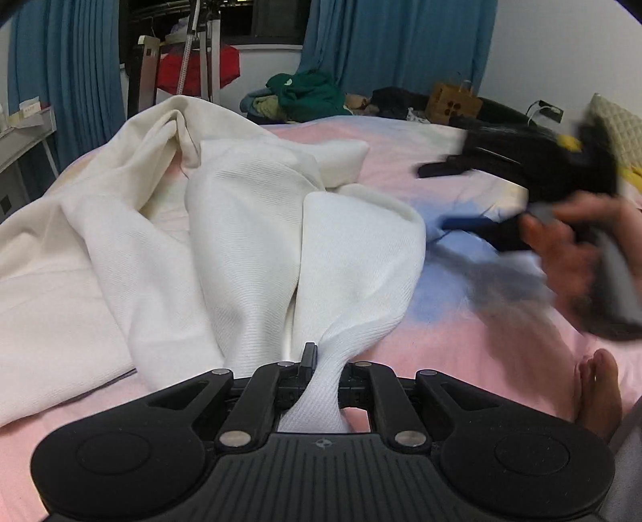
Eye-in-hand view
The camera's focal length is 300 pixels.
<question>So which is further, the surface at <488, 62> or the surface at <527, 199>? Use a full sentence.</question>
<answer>In terms of distance to the camera, between the surface at <488, 62> and the surface at <527, 199> the larger belongs to the surface at <488, 62>.</answer>
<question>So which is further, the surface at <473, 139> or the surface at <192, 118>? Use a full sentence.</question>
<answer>In terms of distance to the camera, between the surface at <473, 139> and the surface at <192, 118> the larger belongs to the surface at <192, 118>.</answer>
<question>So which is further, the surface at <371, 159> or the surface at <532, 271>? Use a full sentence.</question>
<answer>In terms of distance to the camera, between the surface at <371, 159> and the surface at <532, 271> the larger belongs to the surface at <371, 159>.</answer>
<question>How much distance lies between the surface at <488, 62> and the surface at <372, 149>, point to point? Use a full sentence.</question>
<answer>The vector from the surface at <488, 62> to the surface at <372, 149> has a length of 212.0 cm.</answer>
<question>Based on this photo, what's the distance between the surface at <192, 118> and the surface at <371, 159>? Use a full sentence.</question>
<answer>The actual distance between the surface at <192, 118> and the surface at <371, 159> is close to 32.8 cm.</answer>
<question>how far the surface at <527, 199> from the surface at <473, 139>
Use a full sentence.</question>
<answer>As the crow flies, the surface at <527, 199> to the surface at <473, 139> is 7.6 cm.</answer>
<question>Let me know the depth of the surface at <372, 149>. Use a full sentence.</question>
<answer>The camera sees the surface at <372, 149> at a depth of 56.4 cm.</answer>
